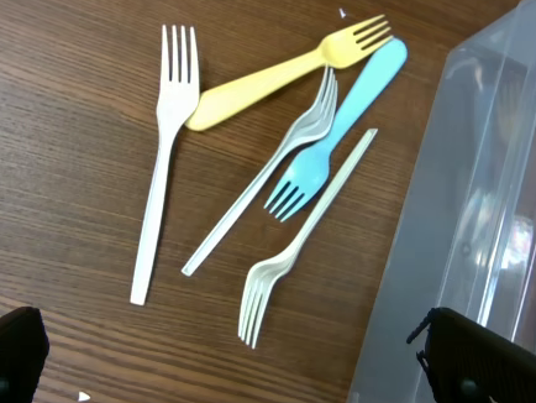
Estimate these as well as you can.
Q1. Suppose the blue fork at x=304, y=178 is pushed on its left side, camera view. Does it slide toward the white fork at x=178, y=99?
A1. No

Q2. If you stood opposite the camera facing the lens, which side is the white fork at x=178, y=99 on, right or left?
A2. Right

